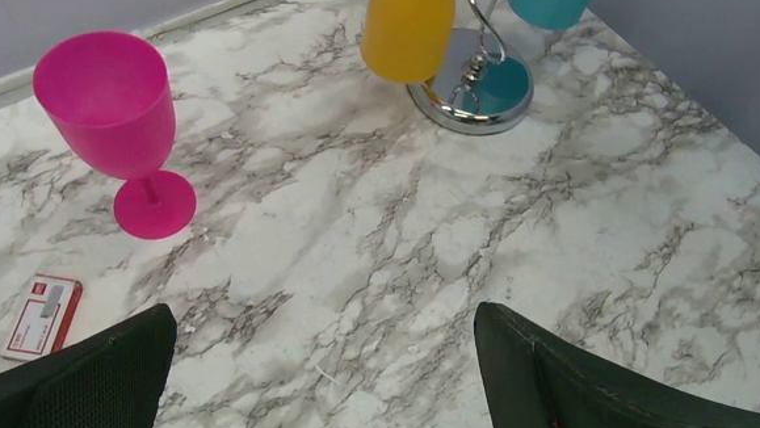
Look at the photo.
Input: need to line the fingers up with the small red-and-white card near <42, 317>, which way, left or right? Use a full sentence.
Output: The lateral correction needed for the small red-and-white card near <42, 317> is to the left.
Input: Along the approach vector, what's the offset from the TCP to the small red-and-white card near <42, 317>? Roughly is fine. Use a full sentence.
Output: In the pointing direction, the distance still to close between the jaws and the small red-and-white card near <42, 317> is 14 centimeters.
